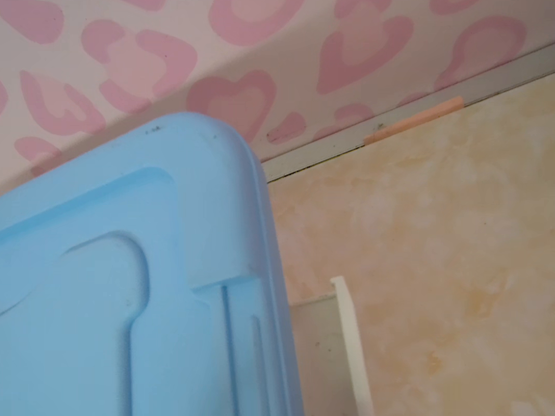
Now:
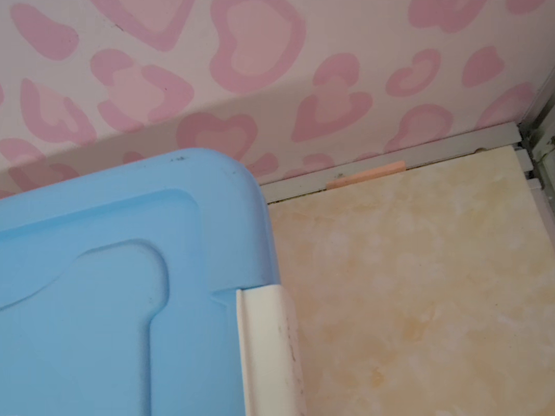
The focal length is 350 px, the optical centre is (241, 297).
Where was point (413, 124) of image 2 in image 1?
[471, 47]
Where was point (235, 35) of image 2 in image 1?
out of view
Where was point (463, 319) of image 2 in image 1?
[546, 287]
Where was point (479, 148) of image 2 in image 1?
out of view
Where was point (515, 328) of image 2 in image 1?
out of view
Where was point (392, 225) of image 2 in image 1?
[448, 178]
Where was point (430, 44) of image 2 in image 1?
out of view
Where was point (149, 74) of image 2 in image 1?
[144, 42]
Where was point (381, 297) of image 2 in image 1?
[435, 267]
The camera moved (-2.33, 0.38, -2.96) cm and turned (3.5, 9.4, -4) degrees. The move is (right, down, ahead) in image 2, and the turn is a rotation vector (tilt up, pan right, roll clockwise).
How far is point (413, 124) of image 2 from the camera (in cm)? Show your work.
Same point in image 1: (471, 47)
Lens distortion: small, but non-square pixels can throw off triangulation
Depth ≈ 32.5 cm
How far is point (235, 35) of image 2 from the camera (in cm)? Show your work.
Same point in image 1: out of view, so can't triangulate
Depth ≈ 23.9 cm
